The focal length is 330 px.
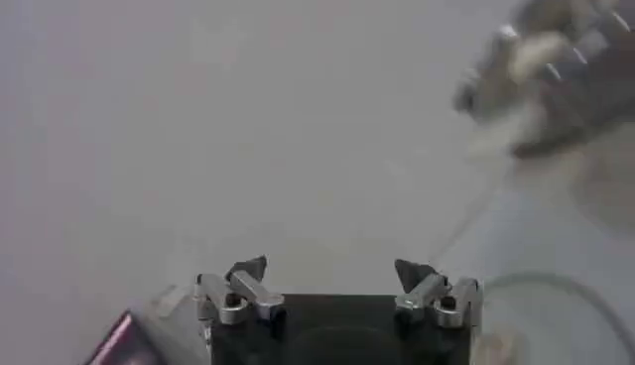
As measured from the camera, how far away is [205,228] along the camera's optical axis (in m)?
0.703

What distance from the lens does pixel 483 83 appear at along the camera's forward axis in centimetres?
43.0

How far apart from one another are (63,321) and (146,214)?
355 millimetres

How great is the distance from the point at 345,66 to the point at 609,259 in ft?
1.581

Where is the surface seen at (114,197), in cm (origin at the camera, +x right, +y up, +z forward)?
(-43.7, -3.3, 70.8)

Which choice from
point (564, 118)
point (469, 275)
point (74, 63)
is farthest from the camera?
point (74, 63)

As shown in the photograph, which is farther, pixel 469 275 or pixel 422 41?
pixel 422 41

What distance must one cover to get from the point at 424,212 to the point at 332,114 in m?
0.270

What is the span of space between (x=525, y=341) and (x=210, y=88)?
644mm

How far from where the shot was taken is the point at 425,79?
615mm

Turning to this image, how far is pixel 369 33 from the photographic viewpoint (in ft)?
1.989

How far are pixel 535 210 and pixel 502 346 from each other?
243 mm

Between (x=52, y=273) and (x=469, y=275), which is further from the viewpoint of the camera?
(x=52, y=273)

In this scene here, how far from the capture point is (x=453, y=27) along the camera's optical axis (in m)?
0.595

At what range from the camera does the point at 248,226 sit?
27.36 inches

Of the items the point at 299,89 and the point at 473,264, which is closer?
the point at 473,264

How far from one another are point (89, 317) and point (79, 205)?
0.892 ft

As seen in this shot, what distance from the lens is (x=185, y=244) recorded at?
2.342 ft

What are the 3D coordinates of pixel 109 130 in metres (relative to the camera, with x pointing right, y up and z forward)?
(-0.431, 0.110, 0.681)

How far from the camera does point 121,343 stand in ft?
2.439

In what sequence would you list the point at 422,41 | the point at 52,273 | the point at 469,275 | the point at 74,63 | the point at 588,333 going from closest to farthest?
1. the point at 588,333
2. the point at 469,275
3. the point at 422,41
4. the point at 74,63
5. the point at 52,273

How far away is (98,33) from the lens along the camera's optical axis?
0.648 metres

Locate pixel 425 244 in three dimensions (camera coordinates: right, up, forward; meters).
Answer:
(0.226, -0.127, 0.673)
